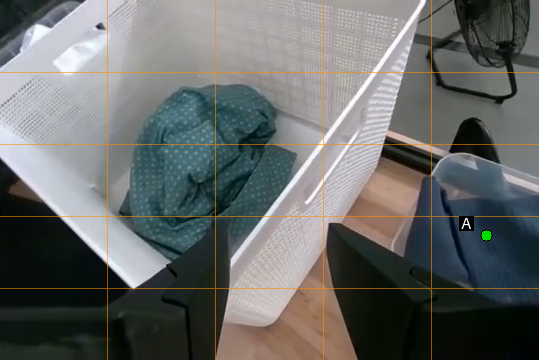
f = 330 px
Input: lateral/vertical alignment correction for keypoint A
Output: right: 20.2 cm, down: 9.6 cm
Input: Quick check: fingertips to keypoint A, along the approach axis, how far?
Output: 16.2 cm
